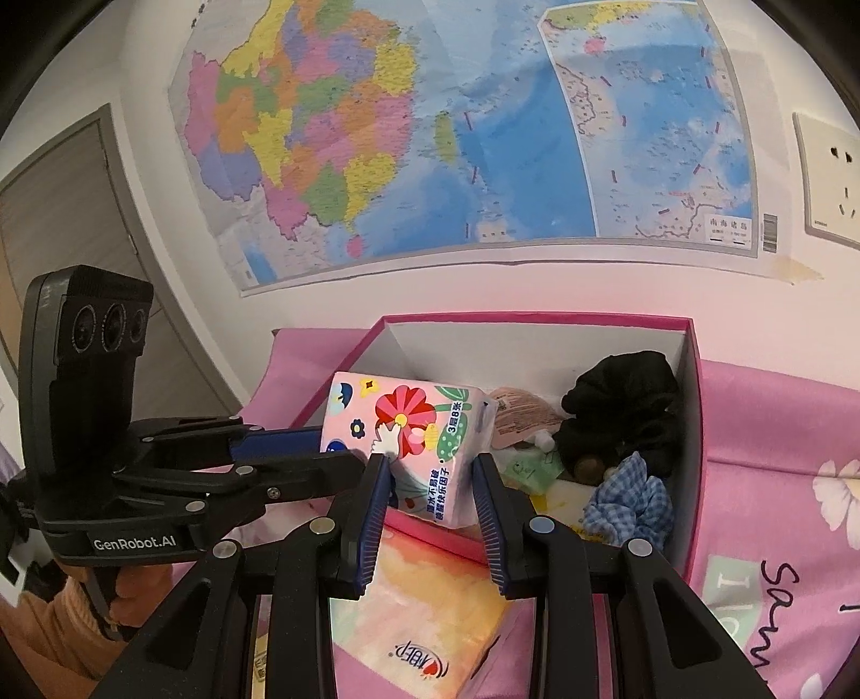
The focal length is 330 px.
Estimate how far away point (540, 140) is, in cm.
18.5
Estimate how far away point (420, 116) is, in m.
0.217
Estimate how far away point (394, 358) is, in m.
0.349
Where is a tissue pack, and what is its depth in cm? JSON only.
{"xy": [431, 428], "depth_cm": 12.0}
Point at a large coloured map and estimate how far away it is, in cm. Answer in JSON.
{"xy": [348, 134], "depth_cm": 26.3}
